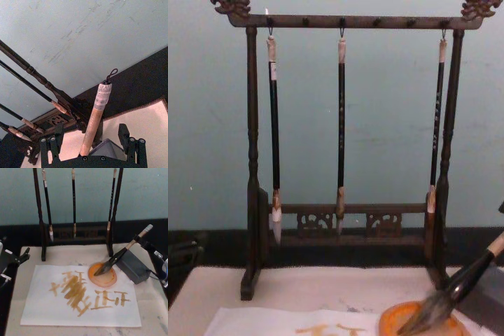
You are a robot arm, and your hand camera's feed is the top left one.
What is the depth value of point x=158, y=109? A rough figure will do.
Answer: Approximately 10 in
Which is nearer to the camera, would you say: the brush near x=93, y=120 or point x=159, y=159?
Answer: The brush near x=93, y=120
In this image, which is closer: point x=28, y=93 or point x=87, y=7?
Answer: Point x=87, y=7
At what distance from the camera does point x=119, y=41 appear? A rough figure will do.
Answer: Approximately 14 in
